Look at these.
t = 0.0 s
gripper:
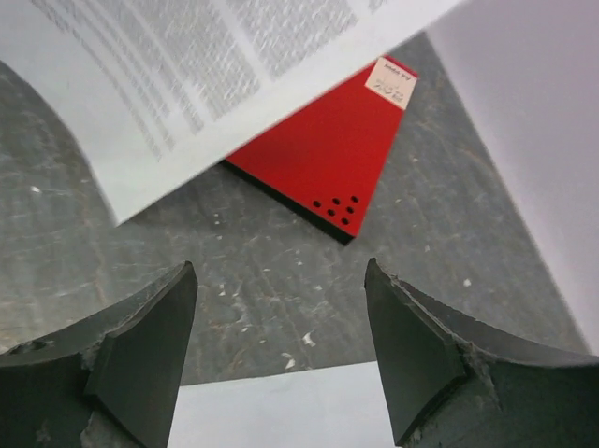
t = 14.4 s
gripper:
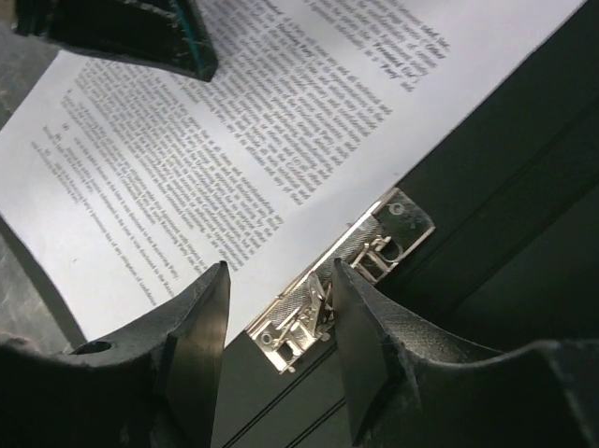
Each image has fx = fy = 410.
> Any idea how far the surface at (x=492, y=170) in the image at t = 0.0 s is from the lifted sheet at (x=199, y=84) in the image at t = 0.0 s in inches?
I get 17.5 inches.
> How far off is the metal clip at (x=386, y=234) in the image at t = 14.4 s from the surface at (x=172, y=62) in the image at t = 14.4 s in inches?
Approximately 4.8 inches.
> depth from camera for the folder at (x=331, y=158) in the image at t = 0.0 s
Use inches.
About 15.7 inches.
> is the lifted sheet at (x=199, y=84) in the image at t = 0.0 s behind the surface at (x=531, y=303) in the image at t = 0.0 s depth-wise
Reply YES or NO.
NO
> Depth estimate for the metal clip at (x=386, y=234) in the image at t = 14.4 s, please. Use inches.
Around 7.0 inches.
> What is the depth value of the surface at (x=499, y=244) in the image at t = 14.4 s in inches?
Looks like 6.4 inches.
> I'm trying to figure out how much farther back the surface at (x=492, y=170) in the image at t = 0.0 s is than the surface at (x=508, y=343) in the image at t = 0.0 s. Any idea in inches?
The gap is 18.9 inches.
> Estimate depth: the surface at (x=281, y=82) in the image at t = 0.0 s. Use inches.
9.6 inches from the camera.
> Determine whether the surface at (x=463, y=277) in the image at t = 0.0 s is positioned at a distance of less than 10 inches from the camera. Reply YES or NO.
NO
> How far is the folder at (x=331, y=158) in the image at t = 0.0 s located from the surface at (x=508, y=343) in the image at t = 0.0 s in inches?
Somewhere around 13.2 inches.
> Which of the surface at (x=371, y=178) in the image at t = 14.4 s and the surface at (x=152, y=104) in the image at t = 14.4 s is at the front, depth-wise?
The surface at (x=371, y=178) in the image at t = 14.4 s.
